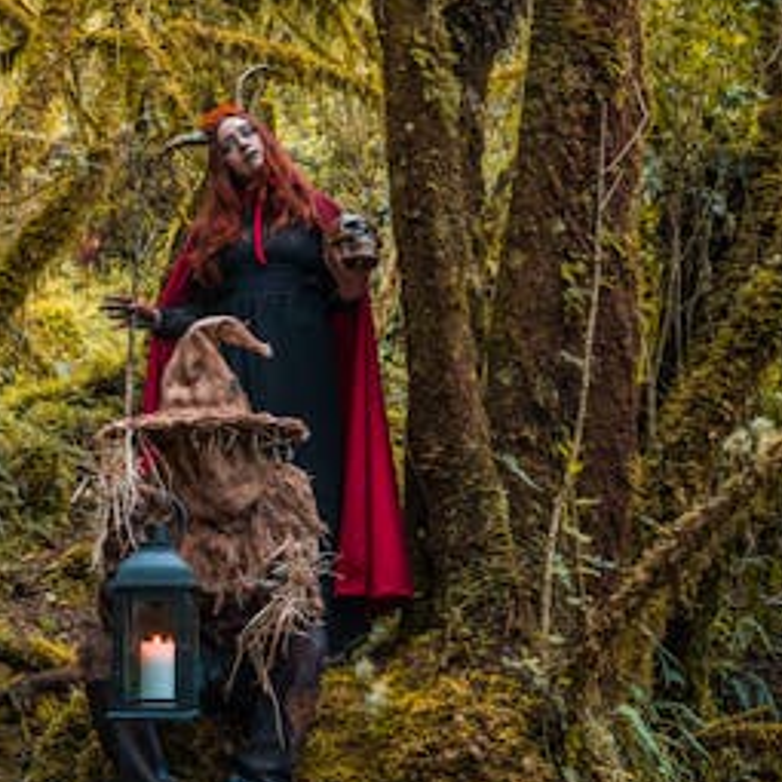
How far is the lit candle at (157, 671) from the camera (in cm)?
402.0
